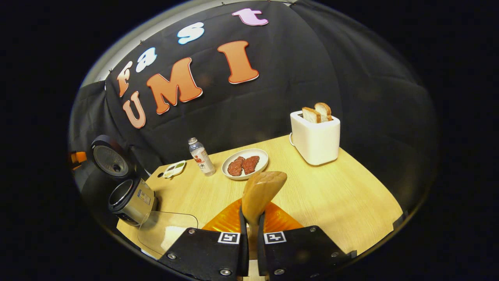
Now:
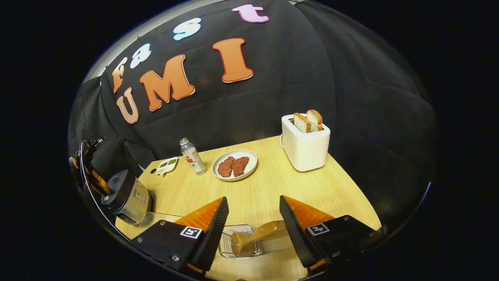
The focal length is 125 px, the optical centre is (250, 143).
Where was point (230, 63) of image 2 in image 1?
[236, 65]
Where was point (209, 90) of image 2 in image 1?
[216, 92]
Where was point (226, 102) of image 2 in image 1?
[233, 103]
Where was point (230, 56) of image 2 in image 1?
[236, 58]
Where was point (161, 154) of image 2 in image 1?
[168, 159]
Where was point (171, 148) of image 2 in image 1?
[179, 152]
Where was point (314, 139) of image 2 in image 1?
[325, 129]
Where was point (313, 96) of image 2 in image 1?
[318, 93]
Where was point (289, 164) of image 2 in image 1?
[301, 160]
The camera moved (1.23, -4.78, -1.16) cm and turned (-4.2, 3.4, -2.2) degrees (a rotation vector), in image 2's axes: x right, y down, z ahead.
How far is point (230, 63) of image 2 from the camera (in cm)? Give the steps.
In image 1: (236, 65)
Lens distortion: too large to triangulate
Depth ~ 51.4 cm
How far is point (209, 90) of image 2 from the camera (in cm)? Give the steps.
In image 1: (216, 92)
Lens distortion: too large to triangulate
Depth ~ 59.0 cm
